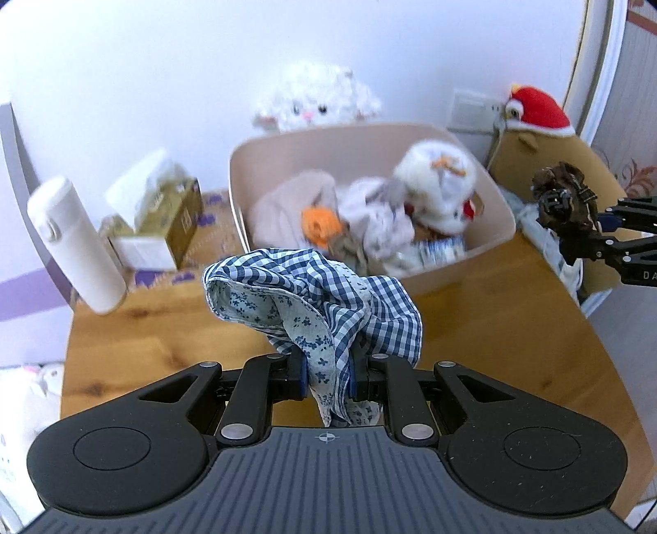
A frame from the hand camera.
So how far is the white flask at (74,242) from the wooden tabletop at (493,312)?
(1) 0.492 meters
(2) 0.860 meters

1

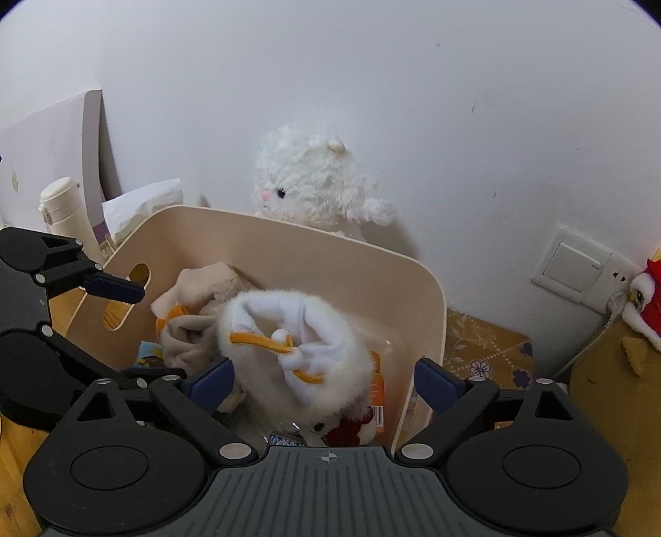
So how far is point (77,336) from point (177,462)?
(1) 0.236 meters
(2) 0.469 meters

1

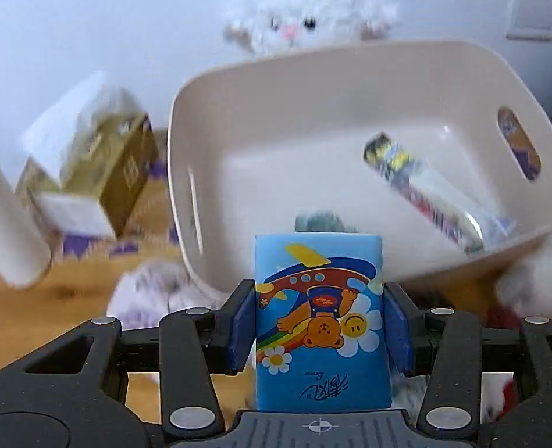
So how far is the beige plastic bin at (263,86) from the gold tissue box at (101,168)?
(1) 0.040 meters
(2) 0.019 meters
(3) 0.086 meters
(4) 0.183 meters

4

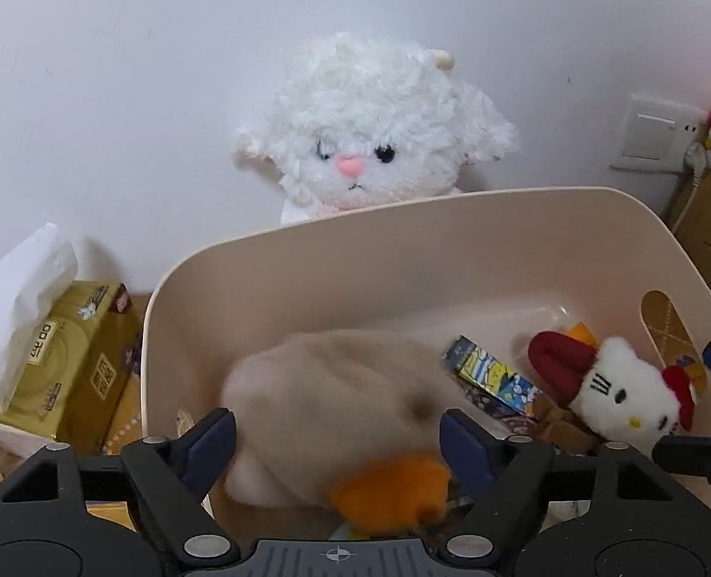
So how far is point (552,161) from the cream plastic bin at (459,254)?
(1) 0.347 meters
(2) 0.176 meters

2

